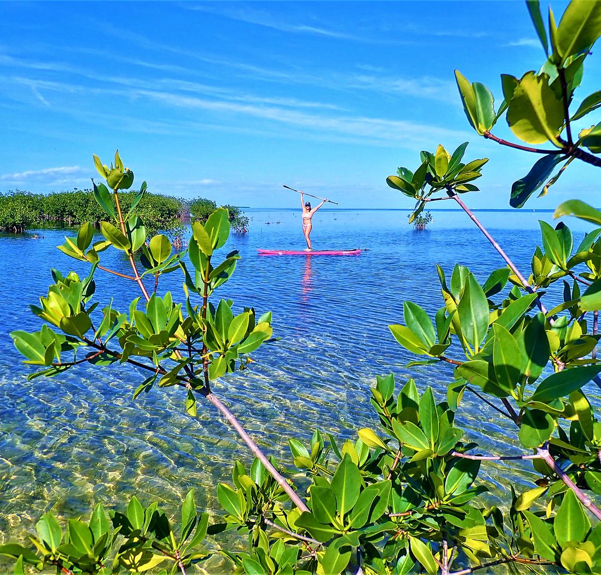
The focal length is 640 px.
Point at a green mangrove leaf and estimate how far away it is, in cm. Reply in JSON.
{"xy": [474, 312], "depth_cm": 81.7}
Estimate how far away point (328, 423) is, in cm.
116.2
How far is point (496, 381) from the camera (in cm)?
80.2
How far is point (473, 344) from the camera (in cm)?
81.8
